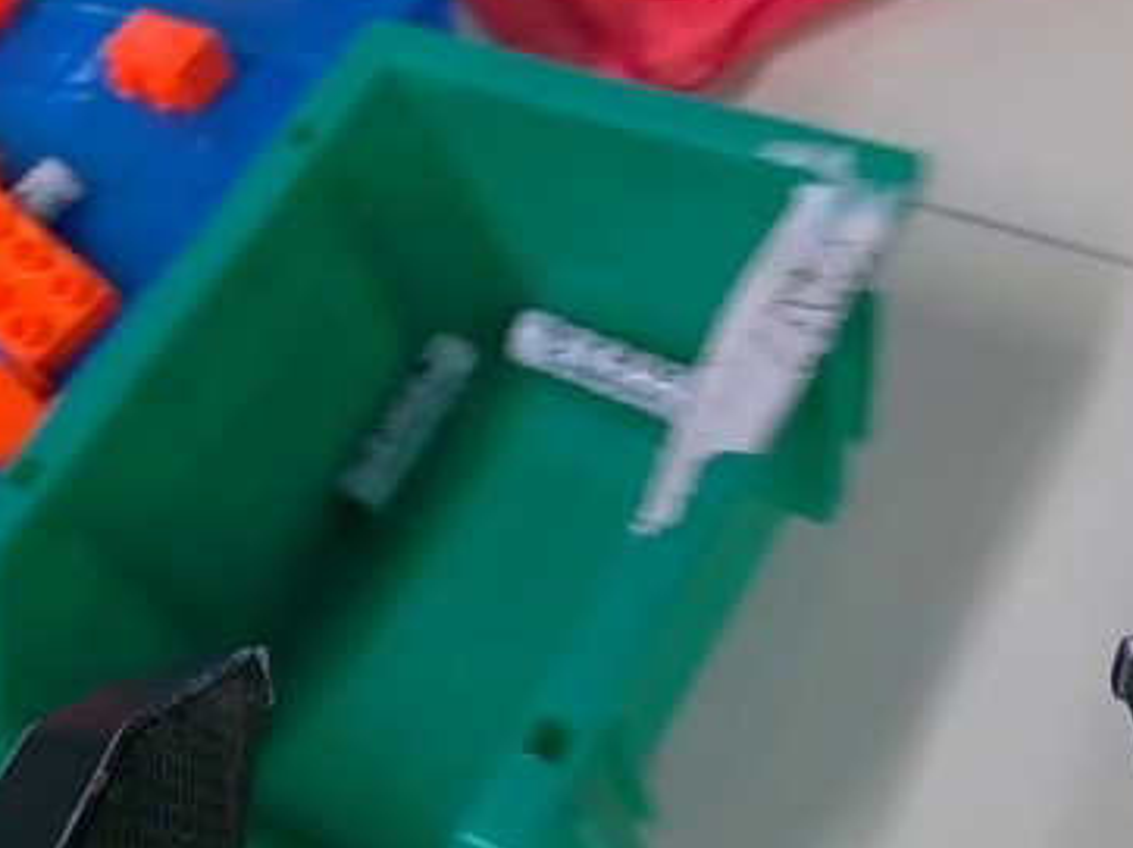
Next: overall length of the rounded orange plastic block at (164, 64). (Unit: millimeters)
Probably 39 mm.
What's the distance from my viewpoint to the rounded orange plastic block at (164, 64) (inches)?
It's about 13.8 in away.
